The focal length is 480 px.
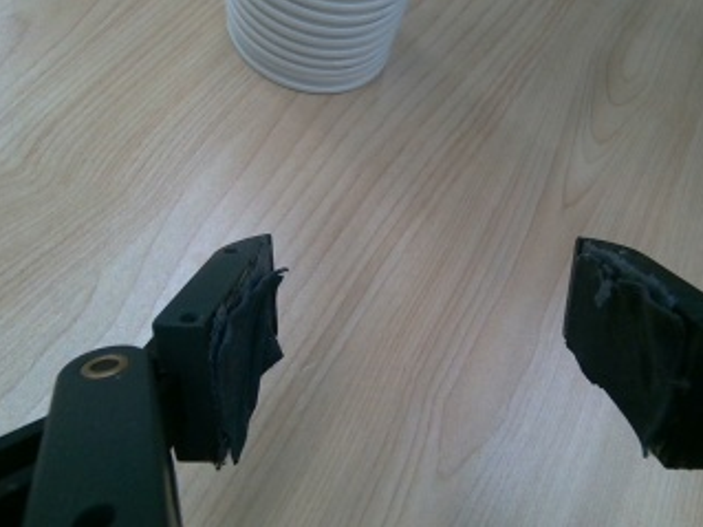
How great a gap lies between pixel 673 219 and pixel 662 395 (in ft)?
0.643

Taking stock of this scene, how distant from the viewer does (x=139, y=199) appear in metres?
0.171

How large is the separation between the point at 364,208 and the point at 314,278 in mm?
36

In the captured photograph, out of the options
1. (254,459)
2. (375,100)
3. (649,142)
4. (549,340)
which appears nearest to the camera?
(254,459)

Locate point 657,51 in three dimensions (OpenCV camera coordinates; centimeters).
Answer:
(17.4, -12.1, 26.2)

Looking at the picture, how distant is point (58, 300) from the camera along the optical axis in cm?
15.4

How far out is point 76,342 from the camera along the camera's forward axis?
150 mm

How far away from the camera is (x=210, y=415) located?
77 mm

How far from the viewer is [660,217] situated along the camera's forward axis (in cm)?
21.7

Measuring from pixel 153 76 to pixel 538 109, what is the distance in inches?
6.77

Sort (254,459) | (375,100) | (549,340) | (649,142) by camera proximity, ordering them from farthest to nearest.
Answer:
(649,142) > (375,100) > (549,340) > (254,459)

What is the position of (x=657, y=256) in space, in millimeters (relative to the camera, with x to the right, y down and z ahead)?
(138, -3, 208)

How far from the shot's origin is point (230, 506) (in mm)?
142

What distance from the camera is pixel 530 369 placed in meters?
0.176

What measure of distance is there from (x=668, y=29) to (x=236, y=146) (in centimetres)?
26.4

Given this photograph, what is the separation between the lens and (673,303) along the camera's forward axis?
0.201ft

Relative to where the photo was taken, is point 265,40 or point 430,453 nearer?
point 430,453

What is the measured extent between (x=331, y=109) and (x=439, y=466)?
14.5 cm

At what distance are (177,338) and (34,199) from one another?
0.125m

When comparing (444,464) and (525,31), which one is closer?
(444,464)

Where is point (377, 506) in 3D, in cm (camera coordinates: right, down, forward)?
(0.8, 7.6, 15.0)

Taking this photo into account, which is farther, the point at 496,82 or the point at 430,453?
the point at 496,82

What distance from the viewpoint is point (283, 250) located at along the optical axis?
0.574 feet
